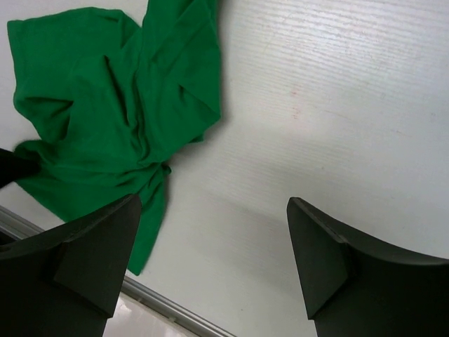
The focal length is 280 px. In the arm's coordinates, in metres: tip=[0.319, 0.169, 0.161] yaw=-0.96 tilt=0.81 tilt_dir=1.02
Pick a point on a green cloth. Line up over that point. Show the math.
Green cloth: at (114, 94)
Where the gripper would land: (274, 167)
Error right in the picture: about -0.168 m
Error up in the picture: about 0.075 m
Picture right, in the arm's axes = (cos(yaw), sin(yaw)) = (cos(-0.96), sin(-0.96)) = (0.574, -0.819)
Picture up, in the arm's axes = (-sin(yaw), cos(yaw)) = (0.819, 0.574)
Move = error right * picture right + error up * picture up = -0.168 * (0.574, -0.819) + 0.075 * (0.819, 0.574) = (-0.035, 0.181) m
Goal = tip + move = (0.319, 0.169) + (-0.035, 0.181) = (0.284, 0.350) m
Distance to move = sqrt((-0.035)^2 + 0.181^2) = 0.184 m
Lined up before the move (within 0.02 m)? 0.184 >= 0.02, so no
